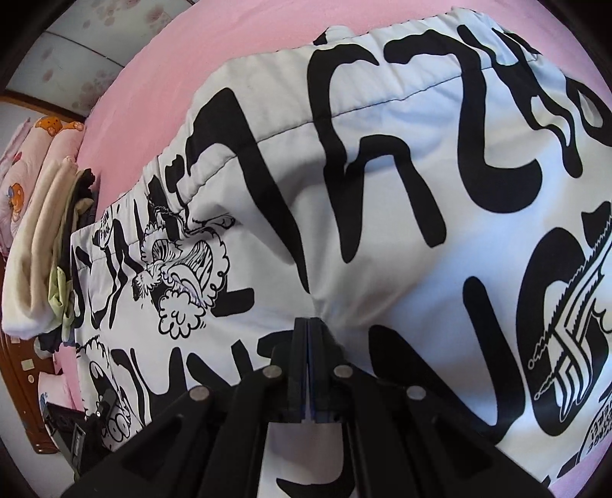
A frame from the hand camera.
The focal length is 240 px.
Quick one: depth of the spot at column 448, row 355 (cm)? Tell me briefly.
It's about 8.1 cm away.
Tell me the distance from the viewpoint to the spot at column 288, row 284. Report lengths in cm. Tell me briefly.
12.2 cm.
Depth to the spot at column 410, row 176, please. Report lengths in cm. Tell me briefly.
The depth is 9.0 cm.
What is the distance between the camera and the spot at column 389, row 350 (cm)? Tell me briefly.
Its depth is about 9.4 cm.
